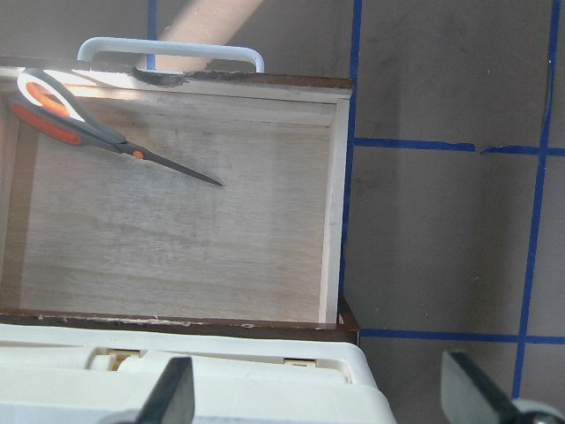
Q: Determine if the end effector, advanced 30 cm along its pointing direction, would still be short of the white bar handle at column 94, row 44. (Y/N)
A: N
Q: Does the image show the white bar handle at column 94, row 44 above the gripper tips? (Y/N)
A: Y
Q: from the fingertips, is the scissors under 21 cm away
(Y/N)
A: N
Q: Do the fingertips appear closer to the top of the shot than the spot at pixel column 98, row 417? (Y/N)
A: Y
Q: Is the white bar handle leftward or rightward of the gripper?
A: Left
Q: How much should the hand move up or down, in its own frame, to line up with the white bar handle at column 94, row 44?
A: 18.4 cm up
